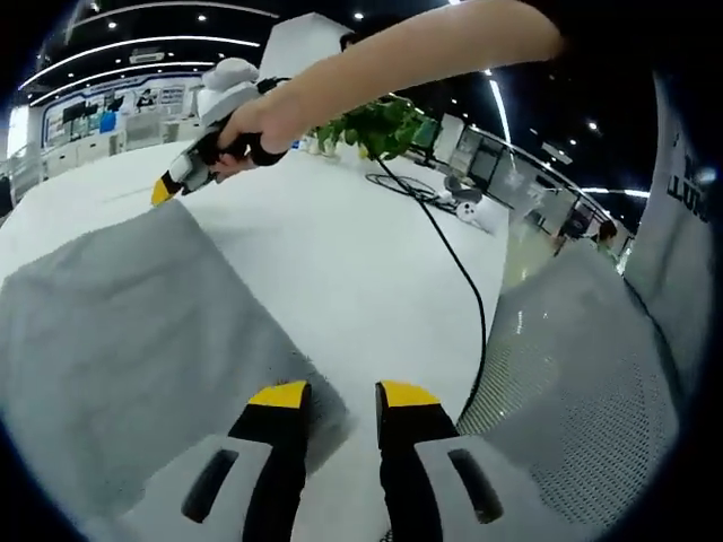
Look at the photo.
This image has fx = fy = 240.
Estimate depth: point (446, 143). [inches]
approx. 212.6 in
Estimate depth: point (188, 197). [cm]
approx. 31.8 cm
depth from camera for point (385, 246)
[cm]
approx. 34.6 cm
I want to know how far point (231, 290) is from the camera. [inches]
approx. 7.7 in
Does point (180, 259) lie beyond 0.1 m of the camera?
yes
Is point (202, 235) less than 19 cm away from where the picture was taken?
no
